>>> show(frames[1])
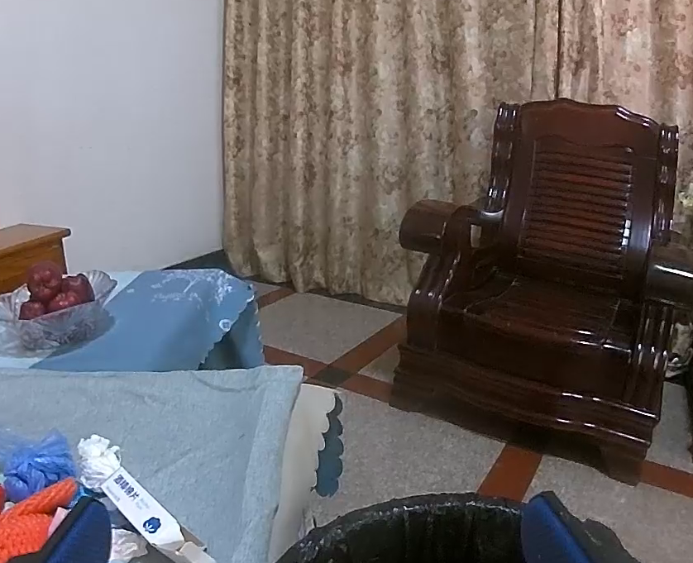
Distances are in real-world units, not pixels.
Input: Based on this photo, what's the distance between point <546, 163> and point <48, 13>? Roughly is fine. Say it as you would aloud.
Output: two hundred eleven centimetres
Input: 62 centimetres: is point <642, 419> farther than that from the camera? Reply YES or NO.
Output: YES
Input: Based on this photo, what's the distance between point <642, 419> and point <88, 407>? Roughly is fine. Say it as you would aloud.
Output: one hundred twenty-four centimetres
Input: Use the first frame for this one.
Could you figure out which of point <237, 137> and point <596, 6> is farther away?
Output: point <237, 137>
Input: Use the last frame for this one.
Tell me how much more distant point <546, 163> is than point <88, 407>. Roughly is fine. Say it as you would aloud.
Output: one hundred fourteen centimetres
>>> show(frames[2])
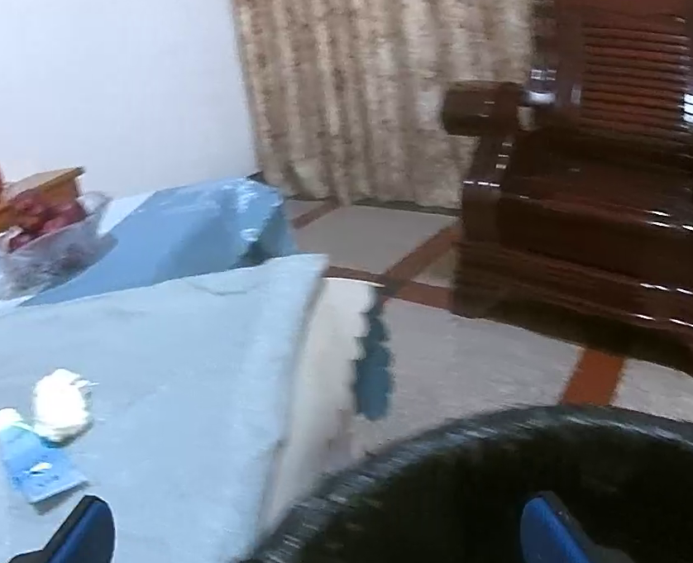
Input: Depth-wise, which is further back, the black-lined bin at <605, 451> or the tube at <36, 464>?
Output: the tube
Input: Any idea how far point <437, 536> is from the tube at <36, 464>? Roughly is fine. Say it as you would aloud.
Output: thirty-one centimetres
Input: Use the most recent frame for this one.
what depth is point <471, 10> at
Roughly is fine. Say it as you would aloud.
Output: one hundred eighty centimetres
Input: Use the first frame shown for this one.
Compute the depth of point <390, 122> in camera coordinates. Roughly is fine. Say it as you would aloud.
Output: two hundred twenty-six centimetres
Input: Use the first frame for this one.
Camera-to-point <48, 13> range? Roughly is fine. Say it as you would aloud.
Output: one hundred sixty-nine centimetres
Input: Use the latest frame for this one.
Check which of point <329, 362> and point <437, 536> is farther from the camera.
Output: point <329, 362>
